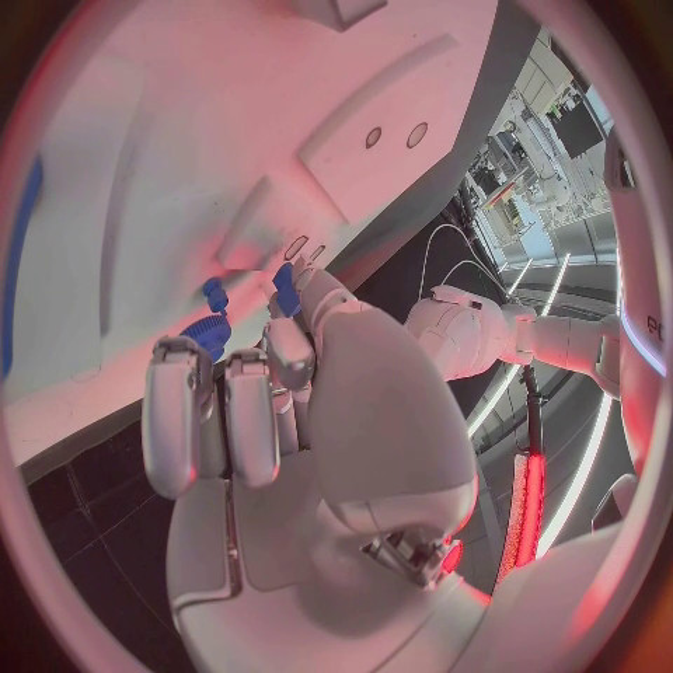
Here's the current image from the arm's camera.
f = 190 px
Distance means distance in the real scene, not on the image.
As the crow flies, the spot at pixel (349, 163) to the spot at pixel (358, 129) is 2.1cm.
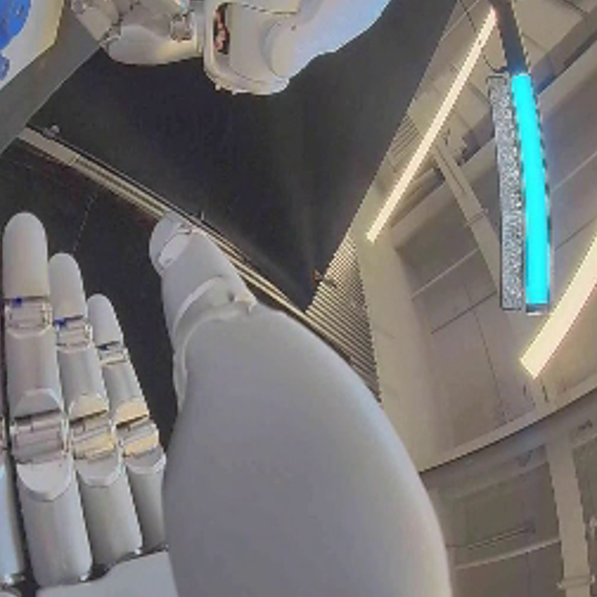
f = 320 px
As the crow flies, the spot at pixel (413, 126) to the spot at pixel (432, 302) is 151.8cm.
